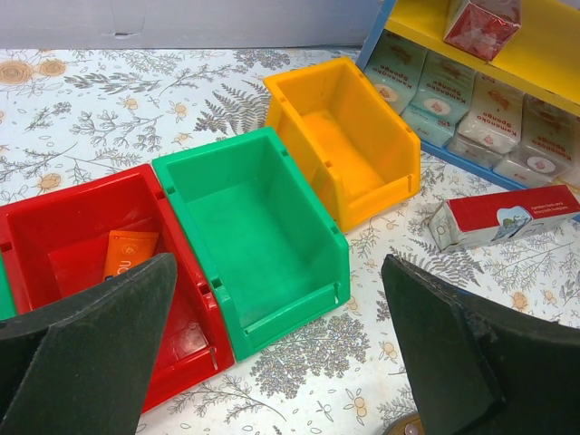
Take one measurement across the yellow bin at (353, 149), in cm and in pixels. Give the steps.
Real span ≈ 18.4 cm
Edges: (299, 69), (394, 204)
Span in pixels = √((394 - 299)² + (204 - 69)²) = 165 px
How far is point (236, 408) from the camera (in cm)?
30.3
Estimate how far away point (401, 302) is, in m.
0.127
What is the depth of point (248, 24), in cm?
50.5
